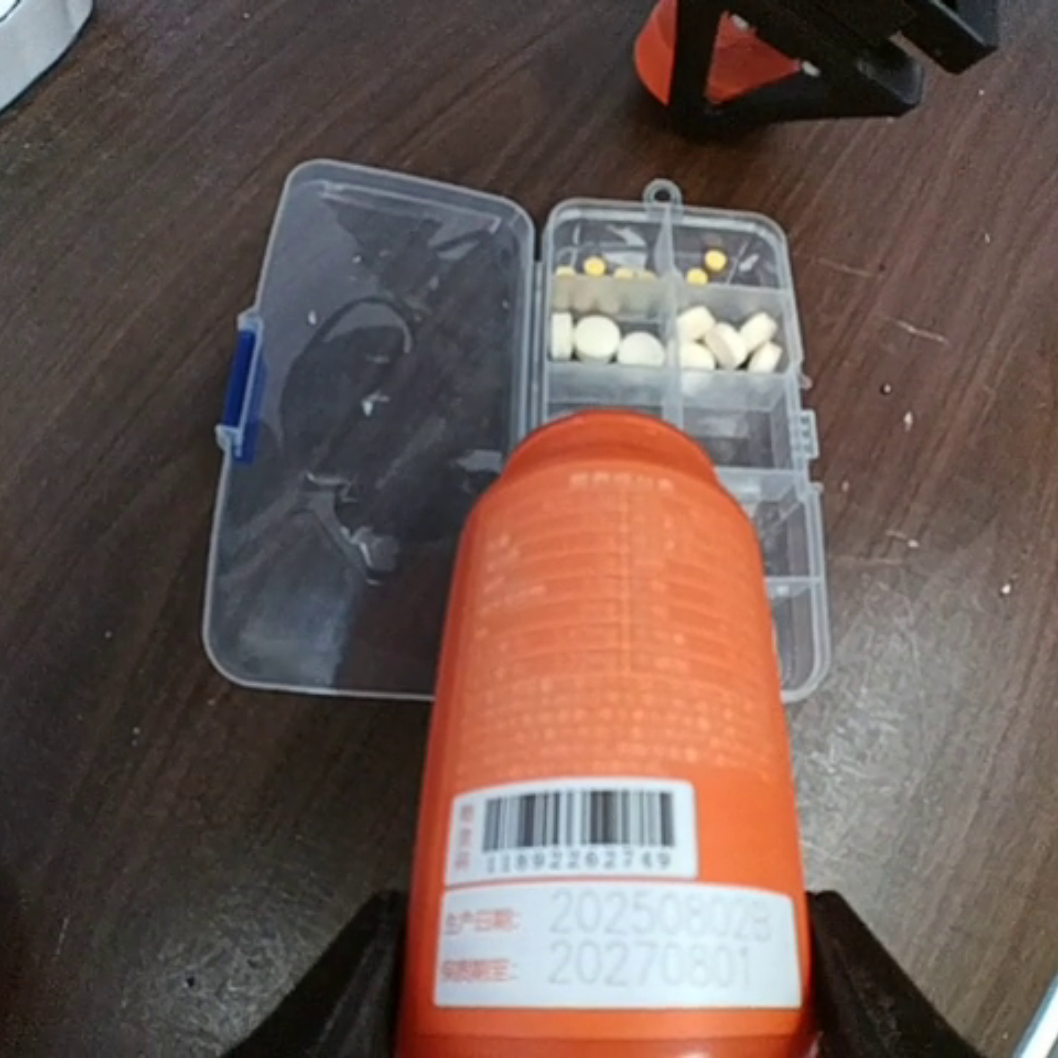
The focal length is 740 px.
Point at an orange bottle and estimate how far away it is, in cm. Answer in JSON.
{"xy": [609, 880], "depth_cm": 6.8}
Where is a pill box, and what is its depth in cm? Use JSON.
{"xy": [393, 362], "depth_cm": 18.4}
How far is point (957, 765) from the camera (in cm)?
17.1
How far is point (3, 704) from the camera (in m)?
0.152
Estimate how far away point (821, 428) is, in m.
0.191
